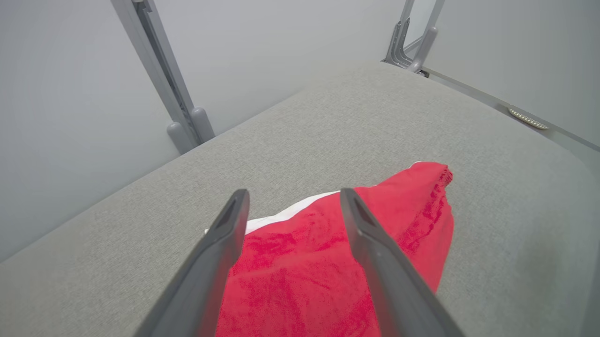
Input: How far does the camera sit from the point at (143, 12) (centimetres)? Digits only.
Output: 40.8
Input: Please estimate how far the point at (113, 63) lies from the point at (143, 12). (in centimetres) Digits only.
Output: 10.8
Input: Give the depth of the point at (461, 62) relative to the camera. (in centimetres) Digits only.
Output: 91.1
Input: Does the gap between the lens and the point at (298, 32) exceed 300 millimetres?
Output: yes
